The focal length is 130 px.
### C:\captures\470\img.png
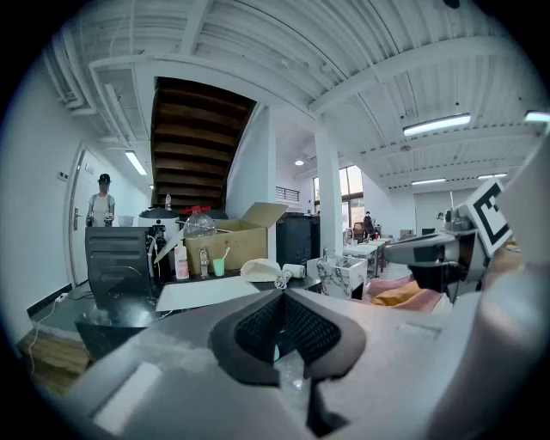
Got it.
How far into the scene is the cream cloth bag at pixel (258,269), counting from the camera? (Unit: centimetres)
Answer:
Roughly 67 cm.
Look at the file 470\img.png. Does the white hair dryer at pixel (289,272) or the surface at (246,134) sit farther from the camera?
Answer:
The surface at (246,134) sits farther back.
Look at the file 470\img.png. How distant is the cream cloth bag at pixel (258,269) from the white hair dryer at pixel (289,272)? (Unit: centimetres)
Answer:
Somewhere around 17 cm.
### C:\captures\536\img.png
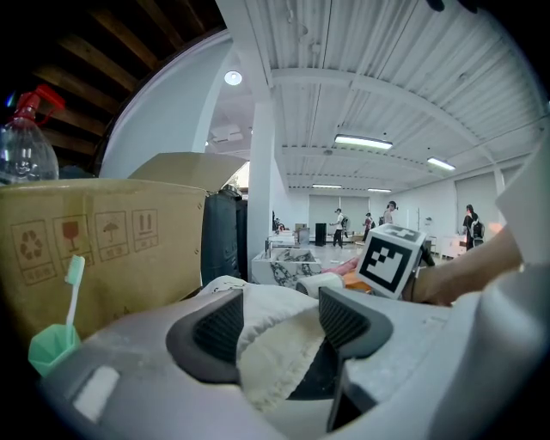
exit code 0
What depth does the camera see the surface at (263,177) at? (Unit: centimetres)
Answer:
Around 131 cm.
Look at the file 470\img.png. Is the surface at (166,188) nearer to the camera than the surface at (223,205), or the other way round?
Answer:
Going with the surface at (166,188).
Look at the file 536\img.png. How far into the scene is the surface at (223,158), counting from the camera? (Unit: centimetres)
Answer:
Approximately 48 cm.
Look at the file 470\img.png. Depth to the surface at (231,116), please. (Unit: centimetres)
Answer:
I'd estimate 142 cm.
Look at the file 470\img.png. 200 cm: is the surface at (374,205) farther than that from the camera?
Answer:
yes
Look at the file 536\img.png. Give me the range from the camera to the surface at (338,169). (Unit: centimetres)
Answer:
The depth is 364 cm.
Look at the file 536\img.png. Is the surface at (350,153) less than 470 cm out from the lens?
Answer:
yes
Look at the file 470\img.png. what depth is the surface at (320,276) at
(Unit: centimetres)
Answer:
That's 111 cm.
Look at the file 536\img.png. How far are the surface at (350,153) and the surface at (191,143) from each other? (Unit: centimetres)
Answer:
Roughly 315 cm.
